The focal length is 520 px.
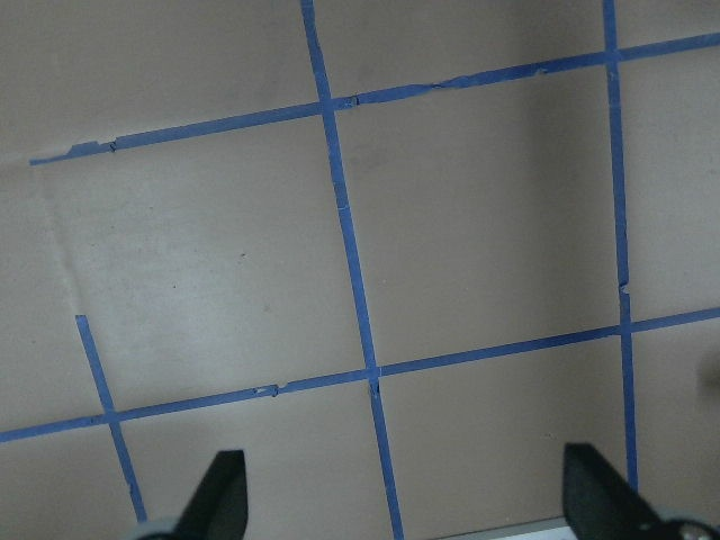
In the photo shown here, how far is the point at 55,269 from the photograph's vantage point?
45.5cm

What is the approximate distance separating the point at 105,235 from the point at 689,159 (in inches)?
20.01

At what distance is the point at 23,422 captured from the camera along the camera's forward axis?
0.49 meters

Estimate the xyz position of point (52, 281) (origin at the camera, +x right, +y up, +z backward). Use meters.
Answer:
(-0.272, -0.010, -0.458)

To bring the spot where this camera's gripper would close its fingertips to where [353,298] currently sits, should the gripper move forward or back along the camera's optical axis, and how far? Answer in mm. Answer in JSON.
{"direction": "forward", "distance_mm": 311}

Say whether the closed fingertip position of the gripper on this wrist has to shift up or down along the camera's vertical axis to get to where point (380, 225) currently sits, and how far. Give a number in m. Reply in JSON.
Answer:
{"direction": "up", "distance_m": 0.096}

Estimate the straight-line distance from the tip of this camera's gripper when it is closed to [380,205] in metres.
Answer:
0.31

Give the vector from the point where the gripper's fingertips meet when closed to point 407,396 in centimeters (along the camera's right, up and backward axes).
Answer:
(3.1, -6.2, -33.6)

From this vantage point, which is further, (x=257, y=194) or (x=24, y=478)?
(x=24, y=478)

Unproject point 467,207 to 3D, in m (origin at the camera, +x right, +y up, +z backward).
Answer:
(0.091, 0.054, -0.455)

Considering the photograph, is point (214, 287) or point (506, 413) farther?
point (506, 413)

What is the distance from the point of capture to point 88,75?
1.373 ft

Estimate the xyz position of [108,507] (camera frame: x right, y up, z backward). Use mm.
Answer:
(-250, -235, -514)

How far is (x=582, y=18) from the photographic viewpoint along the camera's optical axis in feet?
1.38

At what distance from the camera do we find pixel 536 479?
52.3 cm

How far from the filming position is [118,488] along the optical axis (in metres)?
0.51

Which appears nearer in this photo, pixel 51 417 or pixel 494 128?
pixel 494 128

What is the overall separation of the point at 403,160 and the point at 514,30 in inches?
5.32

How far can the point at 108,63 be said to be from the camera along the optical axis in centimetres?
41.7

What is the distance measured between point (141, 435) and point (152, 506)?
7.9cm

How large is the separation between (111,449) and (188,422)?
8.0 centimetres

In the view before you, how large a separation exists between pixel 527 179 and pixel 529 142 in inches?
1.22

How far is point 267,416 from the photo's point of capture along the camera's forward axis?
495 mm

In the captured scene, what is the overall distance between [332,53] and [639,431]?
45.6cm

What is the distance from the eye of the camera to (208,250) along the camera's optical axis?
17.94 inches
